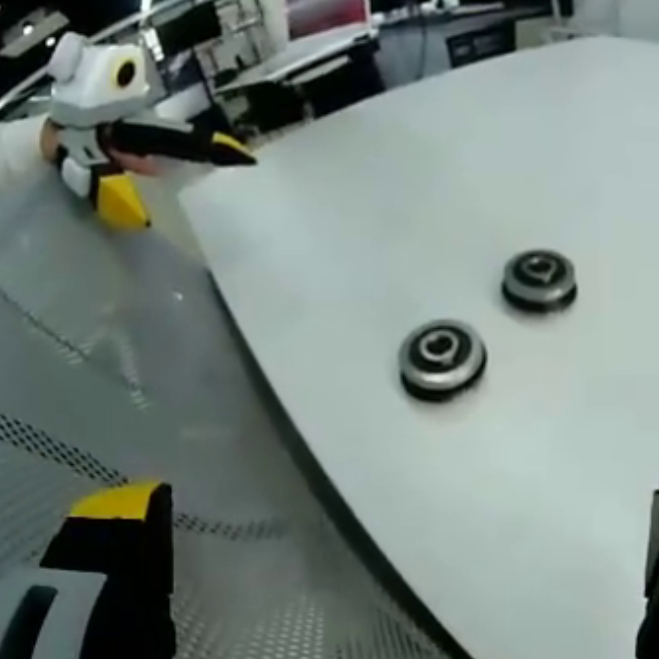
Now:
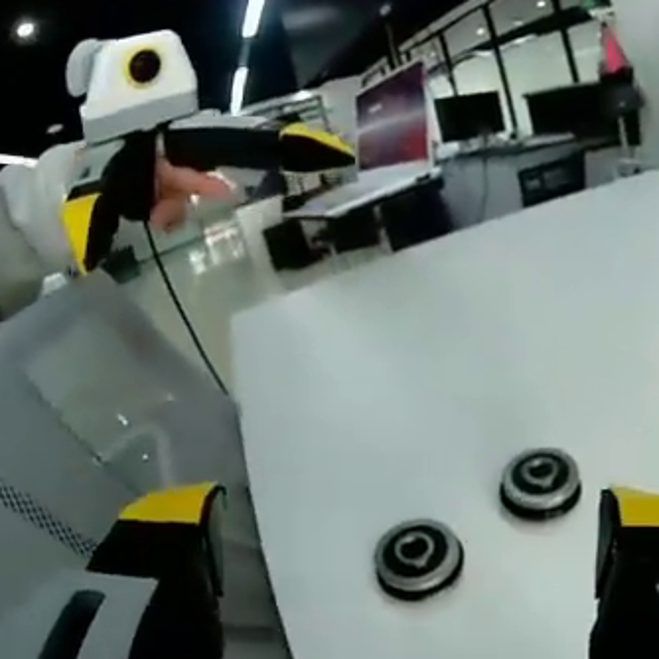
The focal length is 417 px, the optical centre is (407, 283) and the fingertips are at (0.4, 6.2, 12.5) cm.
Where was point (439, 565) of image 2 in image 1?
[465, 360]
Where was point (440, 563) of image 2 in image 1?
[467, 357]
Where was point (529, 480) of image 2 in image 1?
[530, 274]
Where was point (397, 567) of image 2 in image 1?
[424, 365]
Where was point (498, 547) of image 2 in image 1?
[508, 342]
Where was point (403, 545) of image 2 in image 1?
[427, 344]
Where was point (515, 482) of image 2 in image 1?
[517, 276]
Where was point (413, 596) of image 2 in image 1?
[442, 396]
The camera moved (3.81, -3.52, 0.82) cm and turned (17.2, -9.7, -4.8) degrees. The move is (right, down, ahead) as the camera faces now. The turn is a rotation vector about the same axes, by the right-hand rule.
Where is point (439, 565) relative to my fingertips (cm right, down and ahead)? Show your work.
In image 1: (465, 360)
Lens distortion: large, but it has little effect on this depth
Corrected for the turn = (465, 360) rotated by (-17.2, 9.7, 4.8) degrees = (537, 517)
Disparity in x = 537 - 439 = 98 px
Pixels from centre = 537 - 407 = 130 px
Depth = (focal length · move right - pixels from centre · move ahead) / disparity = (417 · 3.81 - 130 · 0.82) / 98 = (1588.77 - 106.6) / 98 = 1482.17 / 98 = 15.1 cm
Right of the camera ≈ 1.4 cm
Down from the camera ≈ 12.3 cm
Offset = (right, down, depth) - fingertips = (1.4, 12.3, 15.1) - (0.4, 6.2, 12.5) = (1.0, 6.1, 2.6) cm
Would closing now pinch that exact spot? no
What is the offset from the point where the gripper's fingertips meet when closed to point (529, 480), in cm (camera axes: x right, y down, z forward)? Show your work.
In image 1: (530, 274)
Lens distortion: too large to triangulate
Depth ≈ 19.2 cm
Right of the camera ≈ 6.3 cm
Down from the camera ≈ 10.2 cm
Offset = (right, down, depth) - fingertips = (6.3, 10.2, 19.2) - (0.4, 6.2, 12.5) = (5.9, 4.0, 6.7) cm
Would closing now pinch that exact spot? no
